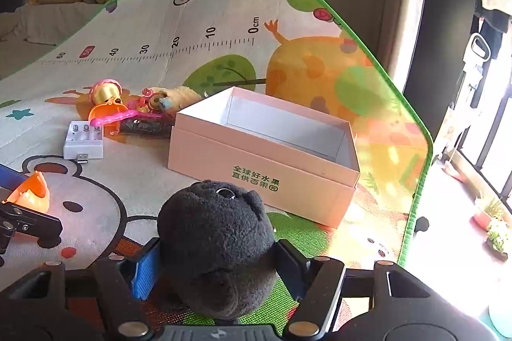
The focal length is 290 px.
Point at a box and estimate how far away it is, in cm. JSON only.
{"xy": [292, 153], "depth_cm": 26.8}
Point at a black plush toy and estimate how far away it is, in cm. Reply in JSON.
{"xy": [214, 228], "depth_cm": 12.1}
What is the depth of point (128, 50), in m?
0.71
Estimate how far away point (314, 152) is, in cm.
45.0
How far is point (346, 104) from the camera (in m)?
0.48
